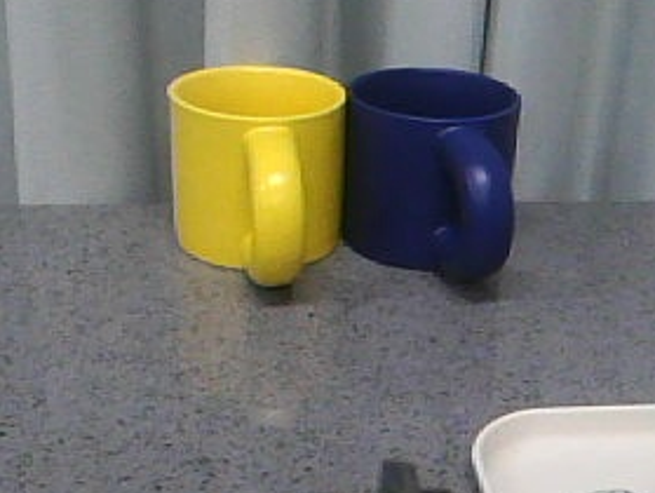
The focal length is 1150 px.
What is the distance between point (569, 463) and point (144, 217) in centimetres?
30.2

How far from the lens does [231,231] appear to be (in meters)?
0.573

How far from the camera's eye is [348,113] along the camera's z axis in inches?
23.11

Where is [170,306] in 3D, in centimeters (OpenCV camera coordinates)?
(-7.4, 2.8, 54.7)

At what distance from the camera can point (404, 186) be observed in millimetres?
571

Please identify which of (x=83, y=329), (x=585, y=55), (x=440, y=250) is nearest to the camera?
(x=83, y=329)

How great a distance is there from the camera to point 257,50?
2.065 ft

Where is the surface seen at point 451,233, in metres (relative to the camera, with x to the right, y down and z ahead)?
(0.061, -0.006, 0.563)

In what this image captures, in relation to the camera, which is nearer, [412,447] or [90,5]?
[412,447]

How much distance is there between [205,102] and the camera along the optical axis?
2.006 ft

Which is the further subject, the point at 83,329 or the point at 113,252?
the point at 113,252

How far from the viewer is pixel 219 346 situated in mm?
513

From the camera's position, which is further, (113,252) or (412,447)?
(113,252)

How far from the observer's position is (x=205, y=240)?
23.14 inches

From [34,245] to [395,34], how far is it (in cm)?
22.5

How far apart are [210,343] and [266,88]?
169 millimetres

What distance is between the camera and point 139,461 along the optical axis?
431mm

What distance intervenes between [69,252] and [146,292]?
0.208ft

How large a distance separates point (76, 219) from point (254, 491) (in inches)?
10.60

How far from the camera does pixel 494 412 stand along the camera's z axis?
46.7 centimetres

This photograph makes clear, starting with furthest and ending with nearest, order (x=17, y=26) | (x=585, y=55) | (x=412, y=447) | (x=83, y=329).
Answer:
(x=585, y=55), (x=17, y=26), (x=83, y=329), (x=412, y=447)

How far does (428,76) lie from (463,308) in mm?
143

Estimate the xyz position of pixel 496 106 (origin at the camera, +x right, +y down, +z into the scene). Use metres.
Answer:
(0.089, -0.073, 0.605)
